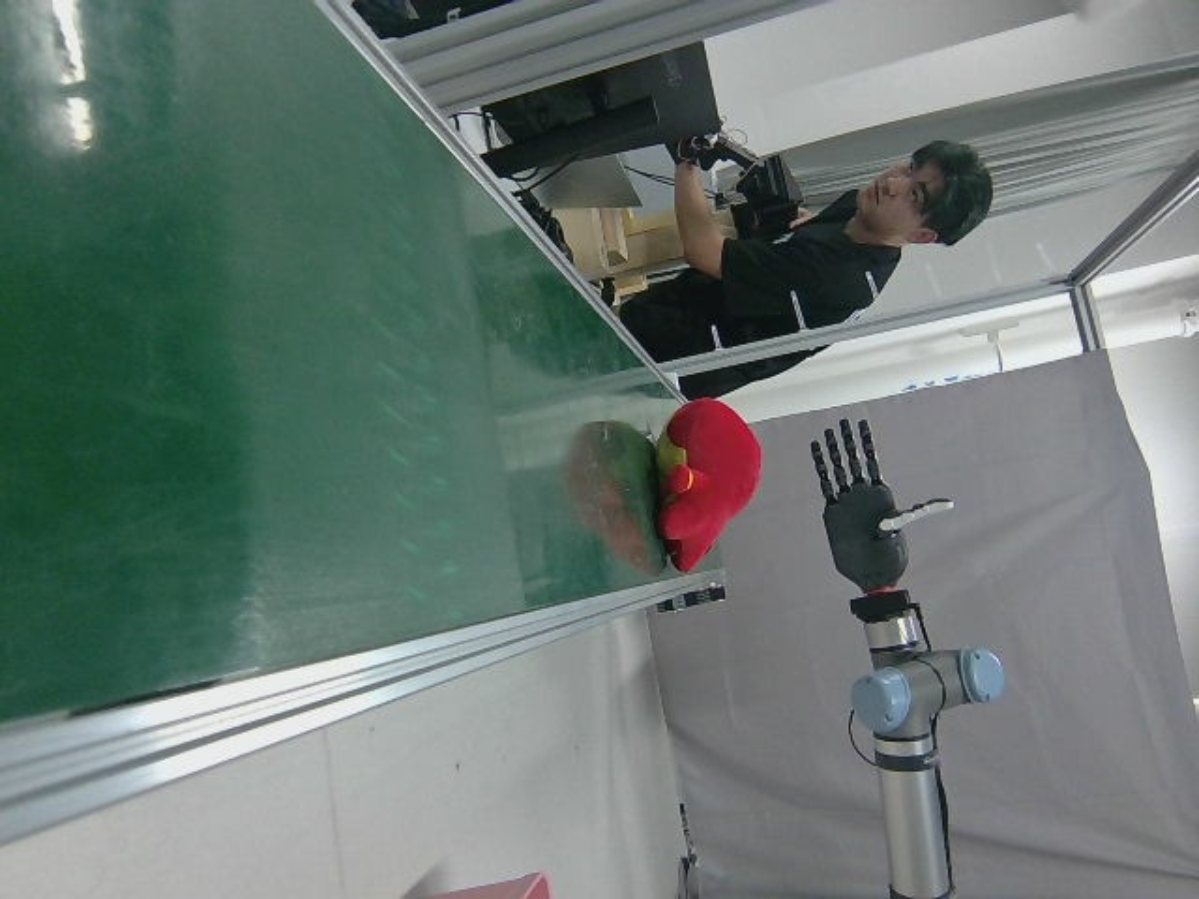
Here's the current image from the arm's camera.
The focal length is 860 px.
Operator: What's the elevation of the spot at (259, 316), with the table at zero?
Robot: It's 0.000 m up.
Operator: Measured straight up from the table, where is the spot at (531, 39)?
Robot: Its height is 0.032 m.
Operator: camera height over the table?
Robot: The camera is at 0.142 m.
